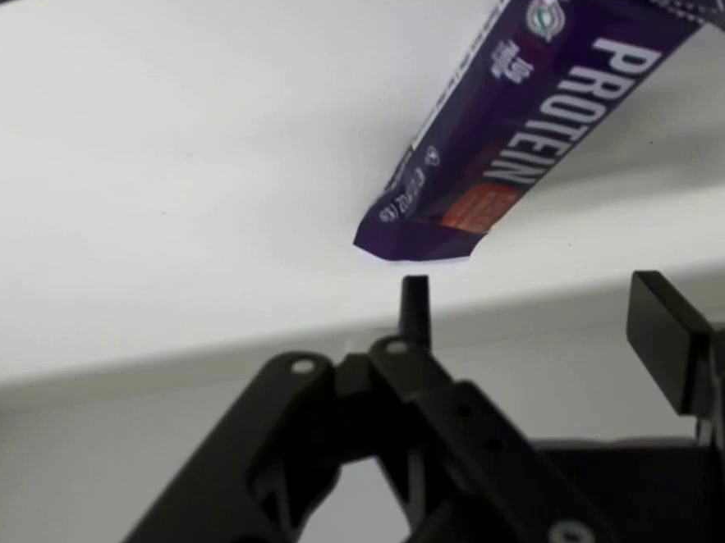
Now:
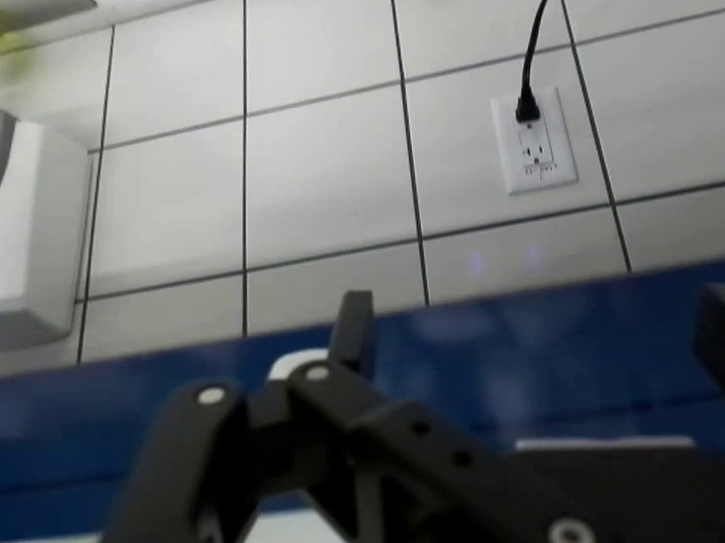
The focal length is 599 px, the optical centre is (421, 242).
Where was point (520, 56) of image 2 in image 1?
out of view
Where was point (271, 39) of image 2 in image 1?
out of view
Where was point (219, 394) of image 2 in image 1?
on the gripper
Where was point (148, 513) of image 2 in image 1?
on the gripper
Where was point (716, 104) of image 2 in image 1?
out of view
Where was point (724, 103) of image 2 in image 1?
out of view
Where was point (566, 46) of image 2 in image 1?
out of view
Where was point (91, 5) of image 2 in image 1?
out of view
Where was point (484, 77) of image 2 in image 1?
out of view
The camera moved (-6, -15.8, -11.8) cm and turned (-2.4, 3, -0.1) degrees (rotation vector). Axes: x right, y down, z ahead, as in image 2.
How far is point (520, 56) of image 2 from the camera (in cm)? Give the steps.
Match in image 1: out of view, so can't triangulate
Depth ≈ 69.5 cm
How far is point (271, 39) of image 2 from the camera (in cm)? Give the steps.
Match in image 1: out of view, so can't triangulate
Depth ≈ 78.2 cm
